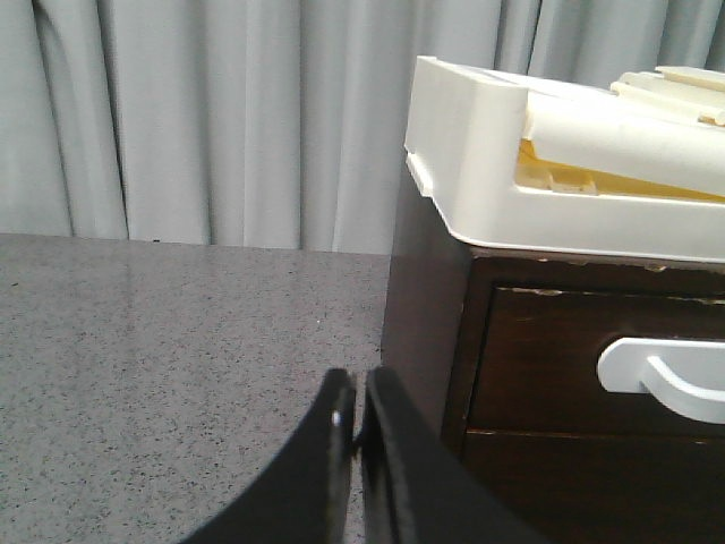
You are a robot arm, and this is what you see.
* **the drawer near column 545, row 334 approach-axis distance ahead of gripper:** 5.4 inches
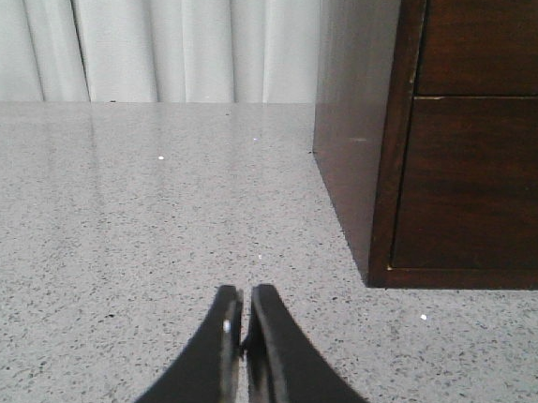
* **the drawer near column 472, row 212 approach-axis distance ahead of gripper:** 5.3 inches
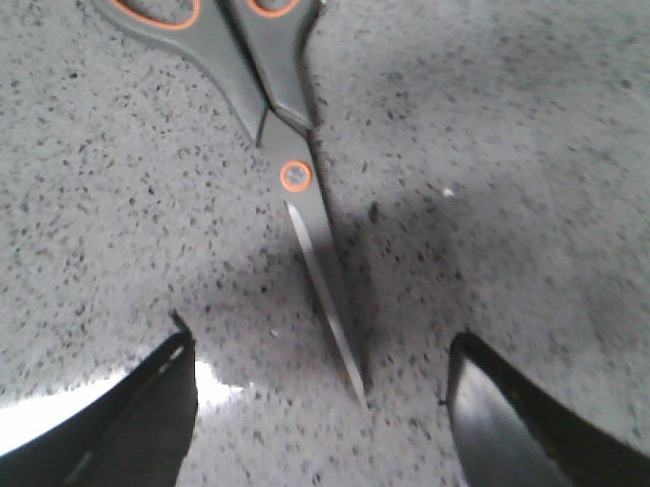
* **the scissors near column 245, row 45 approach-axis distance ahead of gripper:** 3.6 inches
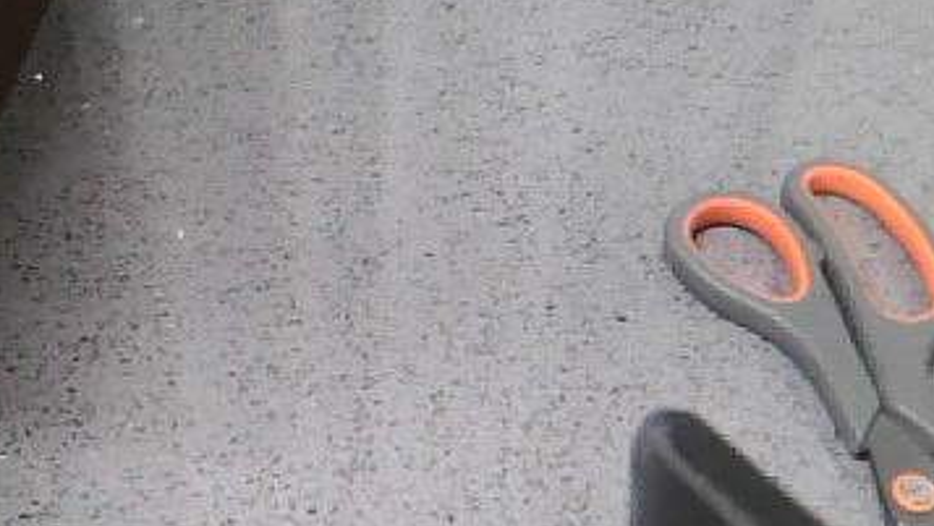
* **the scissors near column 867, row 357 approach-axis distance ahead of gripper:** 8.1 inches
